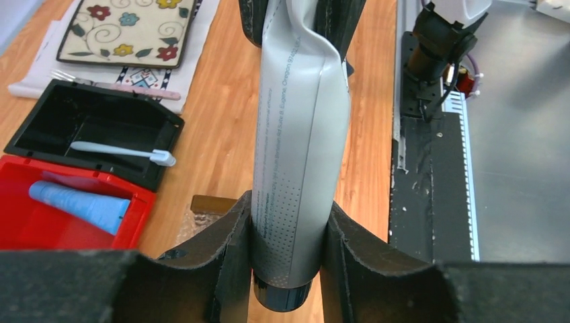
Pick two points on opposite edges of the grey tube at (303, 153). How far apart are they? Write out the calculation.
True size ≈ 2.6 cm
Edge pixels: (255, 147), (341, 158)
Size in the image = √((341 - 255)² + (158 - 147)²) = 87 px
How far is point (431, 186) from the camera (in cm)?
44.9
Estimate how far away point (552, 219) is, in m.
0.439
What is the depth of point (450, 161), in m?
0.467
